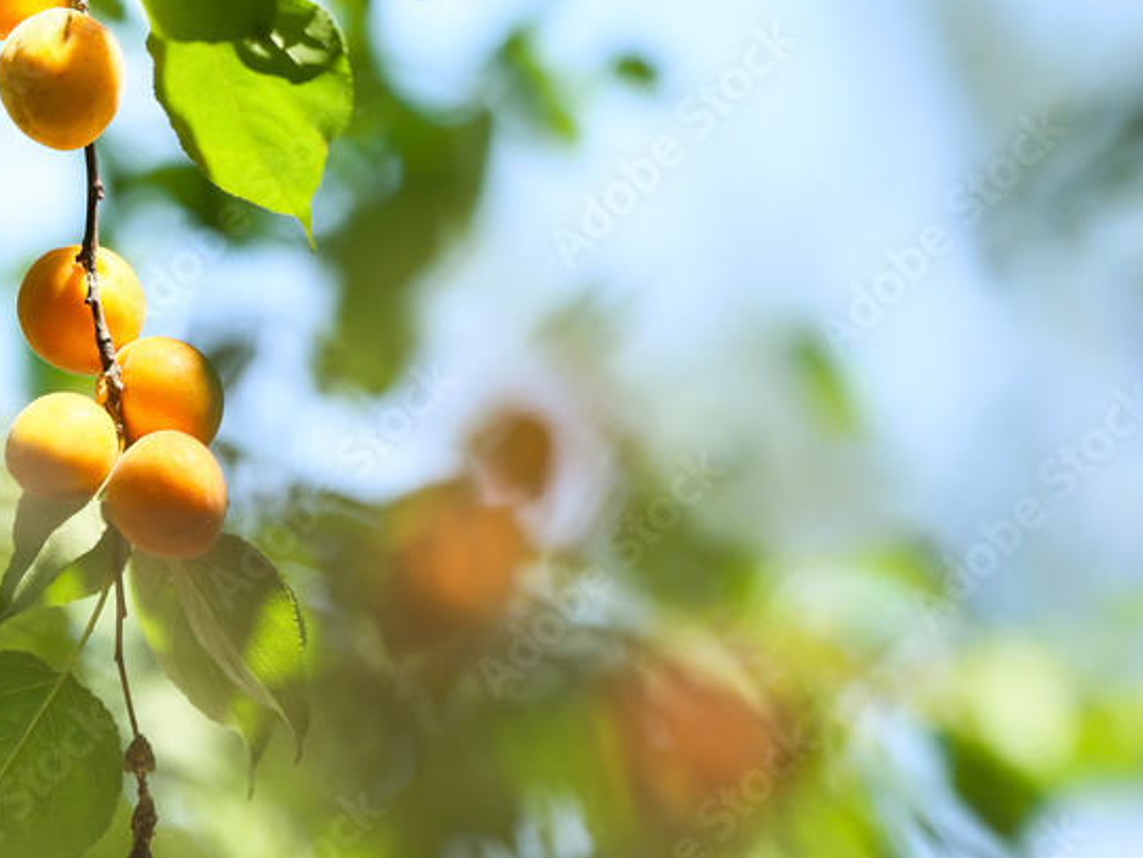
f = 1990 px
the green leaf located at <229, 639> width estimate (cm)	3.9
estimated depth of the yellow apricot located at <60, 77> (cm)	51.6
